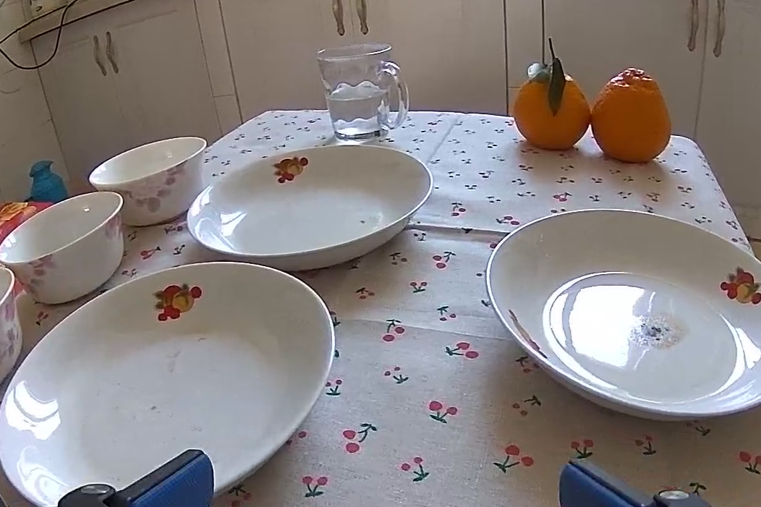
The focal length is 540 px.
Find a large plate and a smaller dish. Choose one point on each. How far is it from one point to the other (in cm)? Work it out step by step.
Large plate: pixel (215, 358), depth ≈ 28.9 cm
Smaller dish: pixel (307, 208), depth ≈ 43.5 cm
Gap across the image ≈ 12.1 cm
Depth gap = 43.5 − 28.9 = 14.6 cm
Total distance = √(gap across the image² + depth gap²) = √(12.1² + 14.6²) = 19.0 cm
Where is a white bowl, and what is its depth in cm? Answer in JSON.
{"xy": [63, 254], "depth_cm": 32.0}
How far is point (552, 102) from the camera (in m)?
0.462
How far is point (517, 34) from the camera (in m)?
1.083
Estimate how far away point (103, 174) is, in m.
0.428
